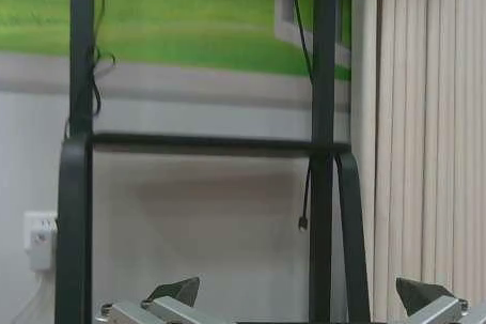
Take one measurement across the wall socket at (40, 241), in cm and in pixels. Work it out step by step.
Physical size ≈ 13.1 cm
Opposite edges: (40, 211), (40, 272)
Apparent size = 272 - 211 = 61 px
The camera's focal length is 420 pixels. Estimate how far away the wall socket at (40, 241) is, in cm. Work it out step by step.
Distance from the camera = focal length · physical size / apparent size = 420 · 13.1 / 61 = 90.2 cm
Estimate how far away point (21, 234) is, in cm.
90.0
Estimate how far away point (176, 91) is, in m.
0.986
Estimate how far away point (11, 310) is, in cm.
89.8
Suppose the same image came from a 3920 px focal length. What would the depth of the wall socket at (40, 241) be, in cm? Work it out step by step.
Distance from the camera = focal length · physical size / apparent size = 3920 · 13.1 / 61 = 841.8 cm
